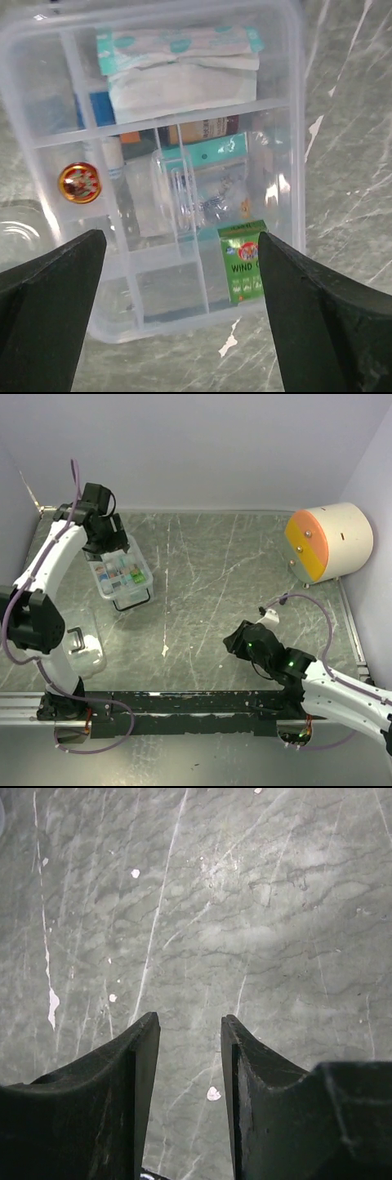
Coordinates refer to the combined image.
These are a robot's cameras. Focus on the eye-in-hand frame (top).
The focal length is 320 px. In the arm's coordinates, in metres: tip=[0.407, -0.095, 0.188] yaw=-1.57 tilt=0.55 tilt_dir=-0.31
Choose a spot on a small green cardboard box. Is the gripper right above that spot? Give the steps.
Small green cardboard box: at (243, 261)
Spot straight below the gripper: (168, 166)
Gap right in the image: about 0.042 m
Gap up in the image: about -0.049 m
Image right, in the arm's axes = (cos(yaw), sin(yaw)) = (cos(-1.57), sin(-1.57)) = (0.001, -1.000)
Image up, in the arm's axes = (-sin(yaw), cos(yaw)) = (1.000, 0.001)
Move = gap right * image right + gap up * image up = 0.042 * (0.001, -1.000) + (-0.049) * (1.000, 0.001) = (-0.049, -0.042) m
Target = tip + move = (0.407, -0.095) + (-0.049, -0.042) = (0.358, -0.137) m
Distance to move = sqrt((-0.049)^2 + (-0.042)^2) = 0.065 m
Lined up (within 0.02 m)? 0.065 >= 0.02, so no
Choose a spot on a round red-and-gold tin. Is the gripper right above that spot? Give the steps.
Round red-and-gold tin: at (79, 182)
Spot straight below the gripper: (168, 166)
Gap right in the image: about -0.061 m
Gap up in the image: about 0.012 m (measured parallel to the ground, though from here the point appears below the landing spot)
Image right, in the arm's axes = (cos(yaw), sin(yaw)) = (cos(-1.57), sin(-1.57)) = (0.001, -1.000)
Image up, in the arm's axes = (-sin(yaw), cos(yaw)) = (1.000, 0.001)
Move = gap right * image right + gap up * image up = -0.061 * (0.001, -1.000) + 0.012 * (1.000, 0.001) = (0.012, 0.061) m
Target = tip + move = (0.407, -0.095) + (0.012, 0.061) = (0.419, -0.034) m
Distance to move = sqrt(0.012^2 + 0.061^2) = 0.062 m
Lined up (within 0.02 m)? 0.062 >= 0.02, so no
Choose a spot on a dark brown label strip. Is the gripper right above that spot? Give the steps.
Dark brown label strip: at (207, 129)
Spot straight below the gripper: (168, 166)
Gap right in the image: about 0.032 m
Gap up in the image: about 0.031 m
Image right, in the arm's axes = (cos(yaw), sin(yaw)) = (cos(-1.57), sin(-1.57)) = (0.001, -1.000)
Image up, in the arm's axes = (-sin(yaw), cos(yaw)) = (1.000, 0.001)
Move = gap right * image right + gap up * image up = 0.032 * (0.001, -1.000) + 0.031 * (1.000, 0.001) = (0.031, -0.032) m
Target = tip + move = (0.407, -0.095) + (0.031, -0.032) = (0.438, -0.127) m
Distance to move = sqrt(0.031^2 + (-0.032)^2) = 0.045 m
Lined up (within 0.02 m)? 0.045 >= 0.02, so no
